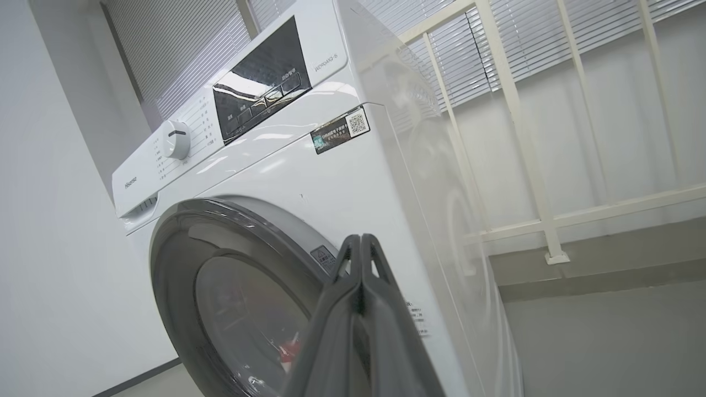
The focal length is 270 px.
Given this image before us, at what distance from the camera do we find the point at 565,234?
40.35 inches

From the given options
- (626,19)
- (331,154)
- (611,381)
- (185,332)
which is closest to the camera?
(331,154)

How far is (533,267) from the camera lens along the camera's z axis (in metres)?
0.990

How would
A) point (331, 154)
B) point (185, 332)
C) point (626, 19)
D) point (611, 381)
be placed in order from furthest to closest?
point (626, 19), point (611, 381), point (185, 332), point (331, 154)

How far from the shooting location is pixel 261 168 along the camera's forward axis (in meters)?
0.328

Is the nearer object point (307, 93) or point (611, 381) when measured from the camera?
point (307, 93)

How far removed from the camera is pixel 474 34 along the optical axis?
2.894 ft

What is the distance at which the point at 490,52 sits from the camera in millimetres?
879

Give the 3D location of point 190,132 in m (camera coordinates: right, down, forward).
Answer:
(-0.239, -0.098, 0.397)

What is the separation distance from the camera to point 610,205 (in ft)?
2.834

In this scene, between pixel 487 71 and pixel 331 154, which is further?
pixel 487 71

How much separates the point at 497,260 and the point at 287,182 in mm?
1094

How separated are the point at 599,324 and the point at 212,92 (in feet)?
3.526

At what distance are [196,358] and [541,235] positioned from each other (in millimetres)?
1147

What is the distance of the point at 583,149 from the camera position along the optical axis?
2.911 feet

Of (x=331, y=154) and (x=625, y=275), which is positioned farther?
(x=625, y=275)

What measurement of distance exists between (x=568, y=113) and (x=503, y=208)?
0.384 metres

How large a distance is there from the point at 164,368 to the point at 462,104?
2.030 m

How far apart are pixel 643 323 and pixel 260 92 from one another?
1.047m

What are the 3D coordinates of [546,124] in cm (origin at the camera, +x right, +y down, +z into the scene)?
(66.2, -25.1, 91.1)

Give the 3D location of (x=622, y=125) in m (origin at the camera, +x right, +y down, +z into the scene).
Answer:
(0.854, -0.231, 0.822)

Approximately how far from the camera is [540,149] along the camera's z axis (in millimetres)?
937

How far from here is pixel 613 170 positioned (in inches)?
34.14
